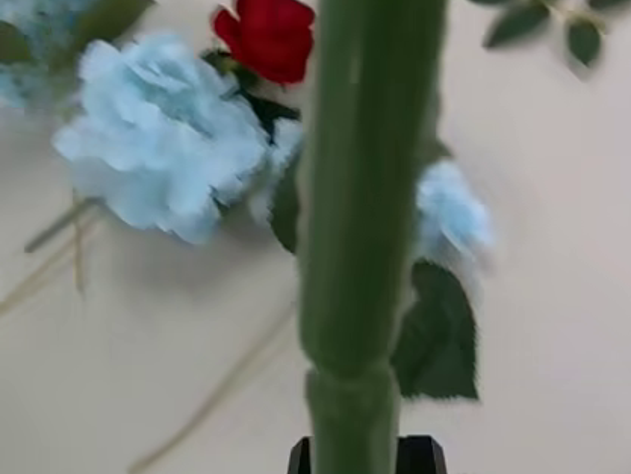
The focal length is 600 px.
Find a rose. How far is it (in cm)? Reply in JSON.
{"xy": [268, 32], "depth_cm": 45.5}
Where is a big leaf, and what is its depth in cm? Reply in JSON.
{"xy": [438, 346], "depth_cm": 39.8}
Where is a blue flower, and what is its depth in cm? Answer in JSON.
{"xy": [152, 130], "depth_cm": 40.2}
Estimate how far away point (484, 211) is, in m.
0.393
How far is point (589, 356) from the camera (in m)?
0.379
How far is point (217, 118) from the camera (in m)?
0.451
